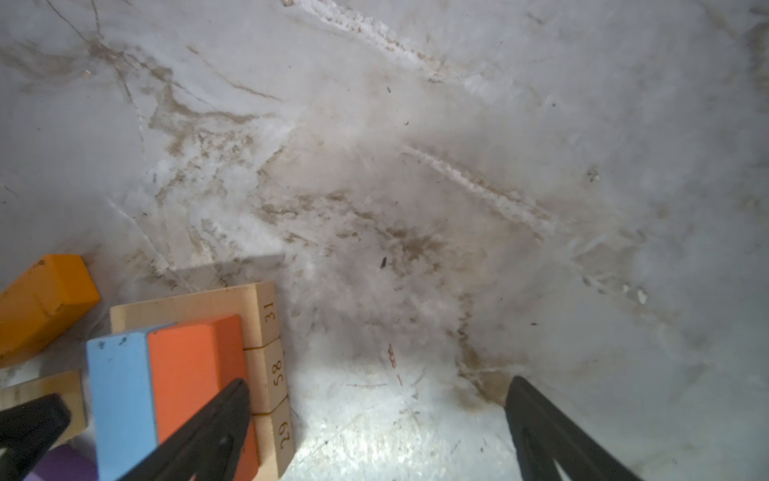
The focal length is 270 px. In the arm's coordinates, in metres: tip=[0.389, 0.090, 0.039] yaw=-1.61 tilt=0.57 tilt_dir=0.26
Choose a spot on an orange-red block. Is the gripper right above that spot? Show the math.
Orange-red block: pixel (187, 375)
Going straight down, the gripper lands at: (385, 367)
Offset right in the picture ≈ -0.069 m
Offset up in the picture ≈ 0.003 m
Picture right, in the arm's axes = (cos(yaw), sin(yaw)) = (cos(-1.61), sin(-1.61)) = (-0.039, -0.999)
Picture up, in the arm's axes = (-sin(yaw), cos(yaw)) = (0.999, -0.039)
Move = offset right × picture right + offset up × picture up = -0.069 × (-0.039, -0.999) + 0.003 × (0.999, -0.039) = (0.006, 0.069) m
New position = tip + move = (0.389, 0.090) + (0.006, 0.069) = (0.395, 0.159) m
Distance to move = √(0.006² + 0.069²) = 0.069 m
Lined up (within 0.02 m)? 0.069 ≥ 0.02, so no
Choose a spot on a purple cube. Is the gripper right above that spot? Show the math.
Purple cube: pixel (62, 464)
Going straight down, the gripper lands at: (385, 367)
Offset right in the picture ≈ -0.162 m
Offset up in the picture ≈ -0.051 m
Picture right, in the arm's axes = (cos(yaw), sin(yaw)) = (cos(-1.61), sin(-1.61)) = (-0.039, -0.999)
Picture up, in the arm's axes = (-sin(yaw), cos(yaw)) = (0.999, -0.039)
Move = offset right × picture right + offset up × picture up = -0.162 × (-0.039, -0.999) + (-0.051) × (0.999, -0.039) = (-0.045, 0.164) m
New position = tip + move = (0.389, 0.090) + (-0.045, 0.164) = (0.344, 0.254) m
Distance to move = √((-0.045)² + 0.164²) = 0.170 m
Lined up (within 0.02 m)? 0.170 ≥ 0.02, so no
